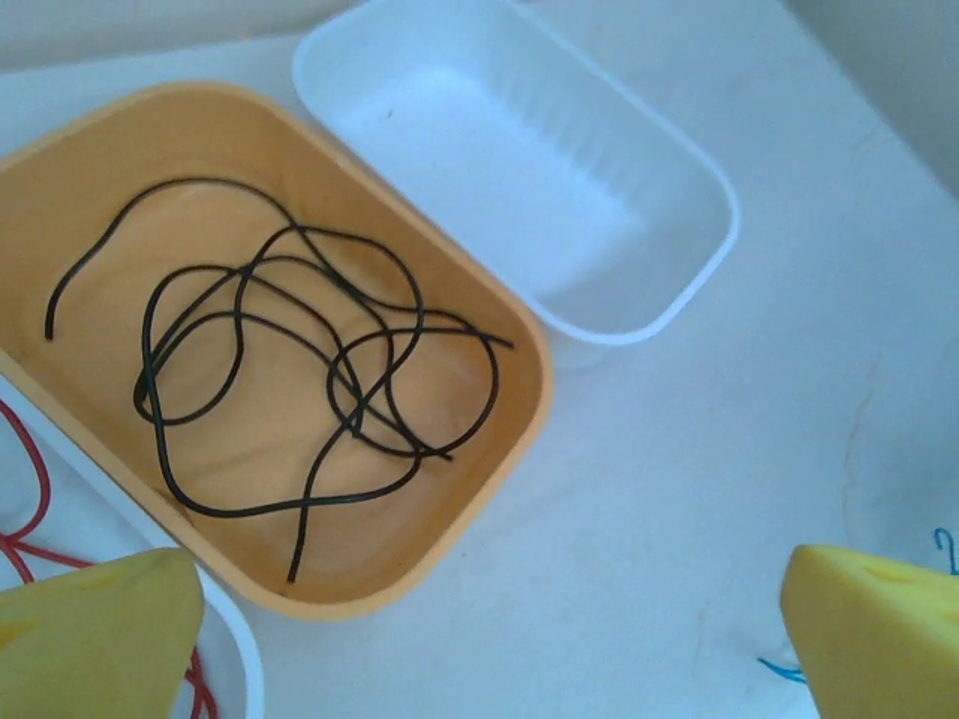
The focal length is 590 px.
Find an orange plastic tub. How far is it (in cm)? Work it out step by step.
Location: (68, 183)
Opposite edges: (37, 143), (465, 525)
Apparent size = sqrt((465 - 37)^2 + (525 - 143)^2) = 574 px
True size: about 24.3 cm
Depth = focal length * true size / apparent size = 590 * 24.3 / 574 = 25.0 cm
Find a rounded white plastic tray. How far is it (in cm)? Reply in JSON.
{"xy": [95, 523], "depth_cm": 24.8}
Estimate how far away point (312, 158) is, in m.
0.291
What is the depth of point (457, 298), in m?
0.291
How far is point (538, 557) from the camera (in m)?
0.291
